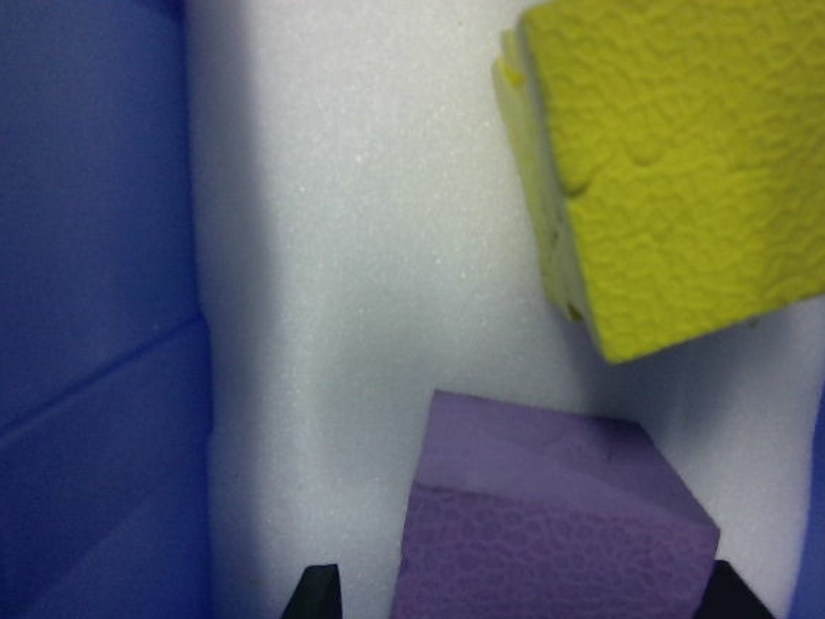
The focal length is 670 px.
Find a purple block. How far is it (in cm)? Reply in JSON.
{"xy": [558, 547], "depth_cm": 12.9}
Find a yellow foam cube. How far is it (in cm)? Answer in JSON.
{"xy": [718, 150], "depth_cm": 10.7}
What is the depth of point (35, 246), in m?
0.11
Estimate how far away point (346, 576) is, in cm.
19.1
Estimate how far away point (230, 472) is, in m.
0.18
